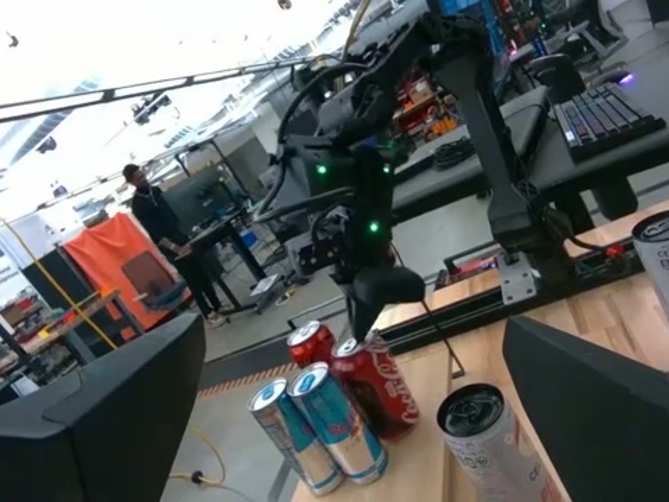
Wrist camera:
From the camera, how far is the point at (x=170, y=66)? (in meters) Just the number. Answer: 4.429
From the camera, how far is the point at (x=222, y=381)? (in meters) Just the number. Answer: 3.486
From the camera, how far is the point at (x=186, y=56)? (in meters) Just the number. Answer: 4.558
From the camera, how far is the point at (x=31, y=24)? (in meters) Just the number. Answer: 3.470
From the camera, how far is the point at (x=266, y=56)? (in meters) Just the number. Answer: 5.170
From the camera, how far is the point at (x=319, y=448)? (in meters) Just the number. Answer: 0.505
